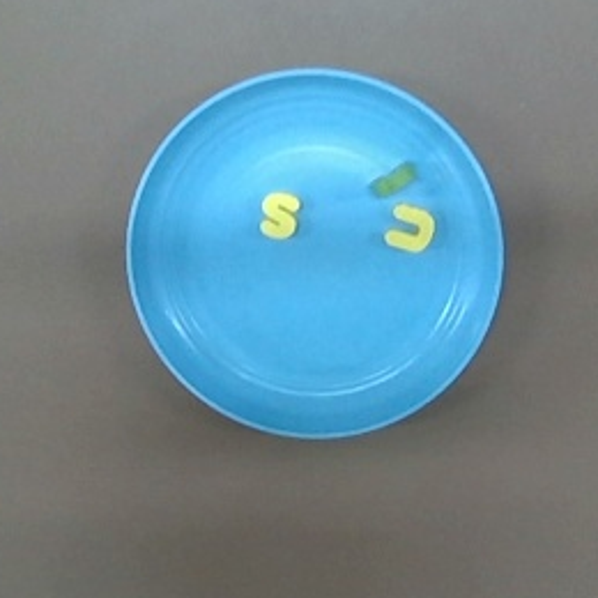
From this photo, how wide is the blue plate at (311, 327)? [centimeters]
approx. 19.6 centimeters

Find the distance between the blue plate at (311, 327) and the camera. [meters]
approx. 0.497 meters

